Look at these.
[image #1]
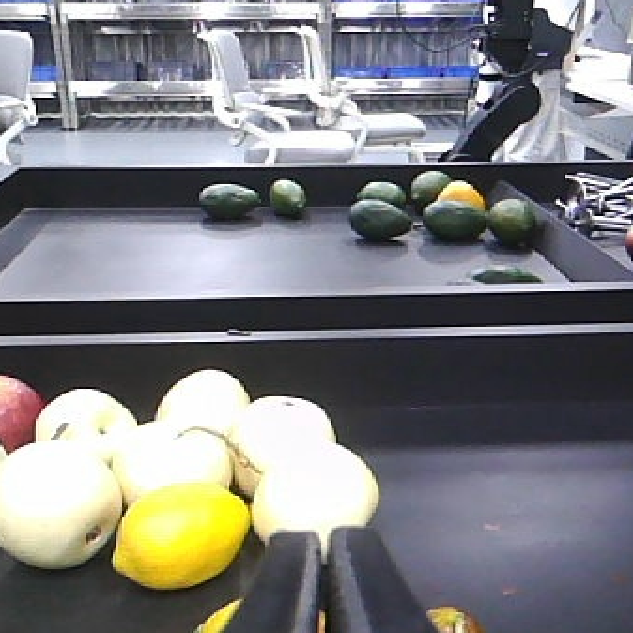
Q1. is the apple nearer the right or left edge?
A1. left

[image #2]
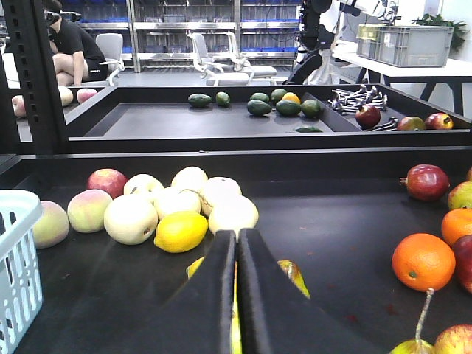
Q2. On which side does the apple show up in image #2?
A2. left

